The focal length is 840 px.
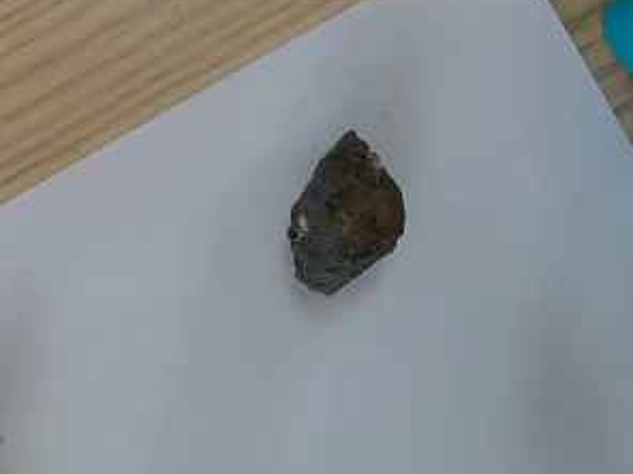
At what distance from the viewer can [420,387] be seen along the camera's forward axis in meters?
0.168

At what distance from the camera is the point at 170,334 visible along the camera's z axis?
0.160 meters

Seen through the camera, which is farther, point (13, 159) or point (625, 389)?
point (625, 389)

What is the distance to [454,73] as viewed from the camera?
0.170 metres

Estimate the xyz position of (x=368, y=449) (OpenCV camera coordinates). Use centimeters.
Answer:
(1.0, 4.1, 16.7)

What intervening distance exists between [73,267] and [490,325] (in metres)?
0.082

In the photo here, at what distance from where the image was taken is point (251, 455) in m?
0.163

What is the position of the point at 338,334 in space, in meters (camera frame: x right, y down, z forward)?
(0.004, 0.019, 0.166)

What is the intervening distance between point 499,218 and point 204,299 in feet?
0.199

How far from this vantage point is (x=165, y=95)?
160 mm

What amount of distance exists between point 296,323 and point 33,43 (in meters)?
0.074

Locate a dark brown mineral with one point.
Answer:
(349, 214)

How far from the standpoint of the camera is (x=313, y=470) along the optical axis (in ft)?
0.540

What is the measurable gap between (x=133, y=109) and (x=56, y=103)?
0.58 inches

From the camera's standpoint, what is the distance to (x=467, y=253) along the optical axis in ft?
0.558

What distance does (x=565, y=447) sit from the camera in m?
0.173
